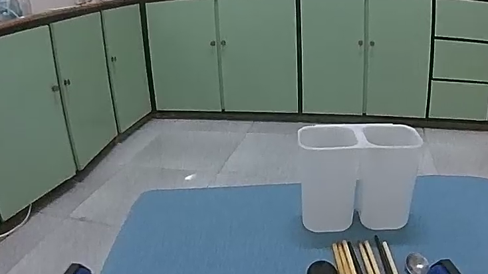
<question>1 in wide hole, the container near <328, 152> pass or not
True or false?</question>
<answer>False.</answer>
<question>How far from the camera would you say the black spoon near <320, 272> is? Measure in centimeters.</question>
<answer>Close to 42.4 cm.</answer>
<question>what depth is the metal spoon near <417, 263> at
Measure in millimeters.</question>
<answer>431 mm or so.</answer>
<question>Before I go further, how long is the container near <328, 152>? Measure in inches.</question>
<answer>About 5.4 in.</answer>
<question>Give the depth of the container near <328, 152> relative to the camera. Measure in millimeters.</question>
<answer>That's 459 mm.</answer>
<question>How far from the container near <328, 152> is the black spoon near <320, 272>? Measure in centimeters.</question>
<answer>They're about 13.4 cm apart.</answer>
